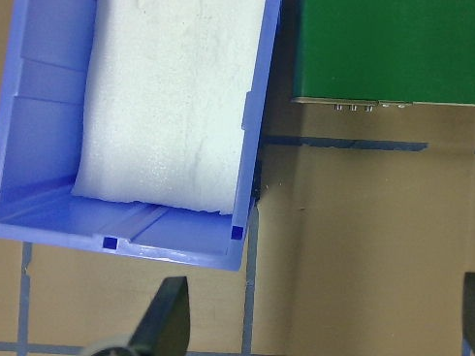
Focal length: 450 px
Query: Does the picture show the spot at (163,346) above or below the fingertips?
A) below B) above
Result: A) below
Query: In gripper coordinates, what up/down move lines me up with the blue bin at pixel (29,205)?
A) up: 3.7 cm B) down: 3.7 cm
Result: B) down: 3.7 cm
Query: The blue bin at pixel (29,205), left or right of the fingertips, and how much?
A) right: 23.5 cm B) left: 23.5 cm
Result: B) left: 23.5 cm
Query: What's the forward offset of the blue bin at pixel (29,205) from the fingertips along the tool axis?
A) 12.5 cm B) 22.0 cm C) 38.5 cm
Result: B) 22.0 cm
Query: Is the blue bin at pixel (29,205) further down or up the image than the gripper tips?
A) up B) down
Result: A) up
